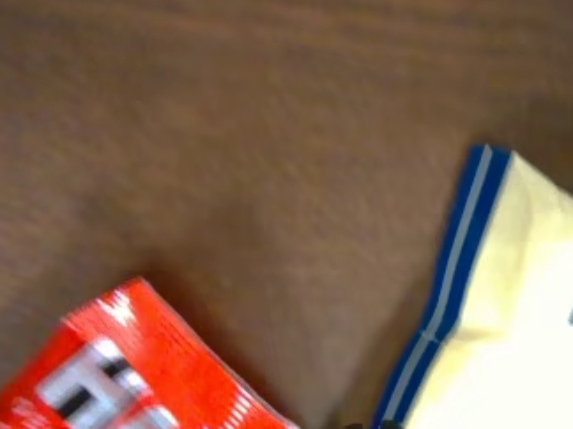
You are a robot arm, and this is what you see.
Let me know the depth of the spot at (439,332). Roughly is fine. 7 inches
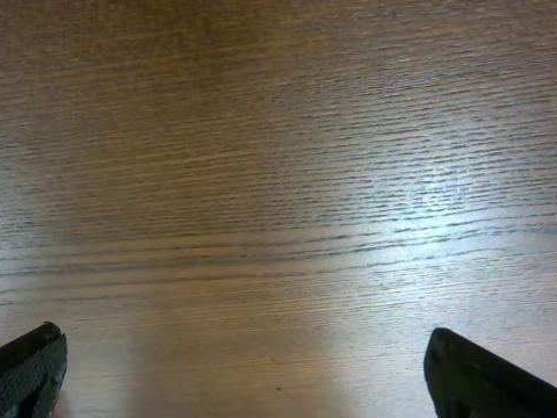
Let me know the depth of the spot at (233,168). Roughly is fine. 6 inches
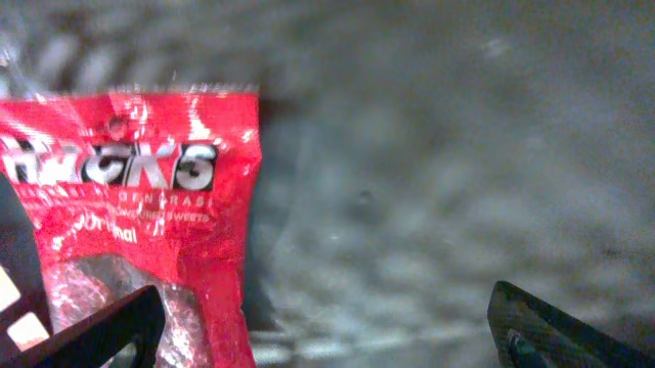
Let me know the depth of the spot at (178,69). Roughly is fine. 6 inches
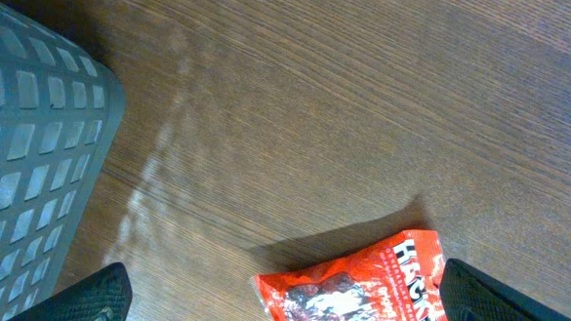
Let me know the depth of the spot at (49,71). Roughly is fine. 8 inches
